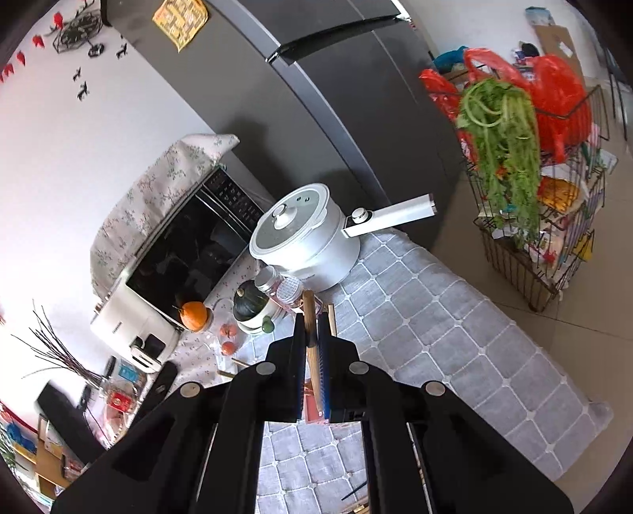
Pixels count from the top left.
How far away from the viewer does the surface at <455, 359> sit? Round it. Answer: Around 32 centimetres.
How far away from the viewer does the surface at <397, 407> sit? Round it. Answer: Around 6 centimetres.
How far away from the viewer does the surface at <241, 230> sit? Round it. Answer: Around 73 centimetres.
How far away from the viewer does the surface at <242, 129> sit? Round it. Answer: Around 74 centimetres.
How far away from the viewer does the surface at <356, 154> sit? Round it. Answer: Around 56 centimetres.
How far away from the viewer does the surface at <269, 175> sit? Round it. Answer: Around 92 centimetres.
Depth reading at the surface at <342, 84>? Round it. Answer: It's roughly 48 centimetres from the lens.
